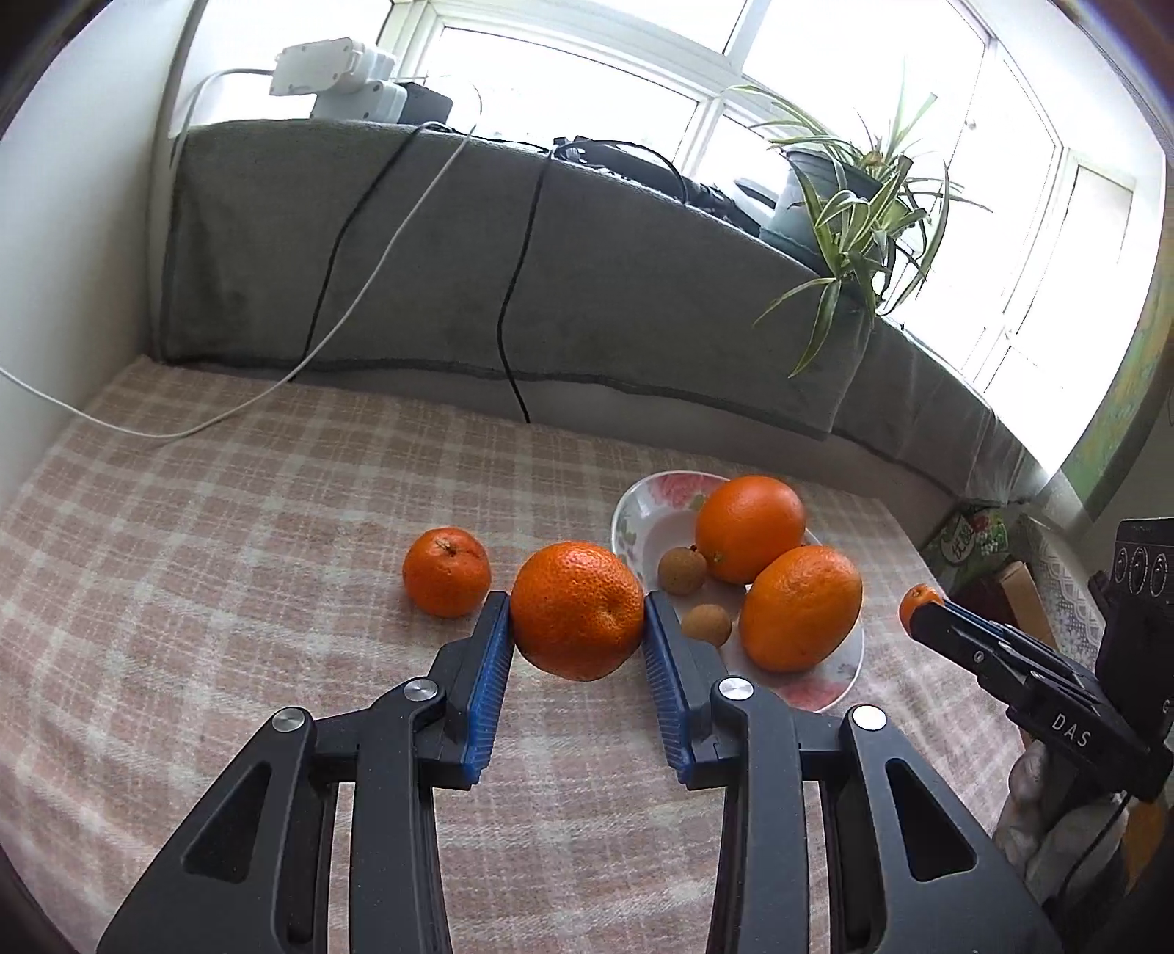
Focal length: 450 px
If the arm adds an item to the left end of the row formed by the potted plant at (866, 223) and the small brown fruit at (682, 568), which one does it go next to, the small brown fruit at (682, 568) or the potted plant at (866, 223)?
the small brown fruit
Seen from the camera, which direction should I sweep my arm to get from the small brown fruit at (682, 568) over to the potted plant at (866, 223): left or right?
right
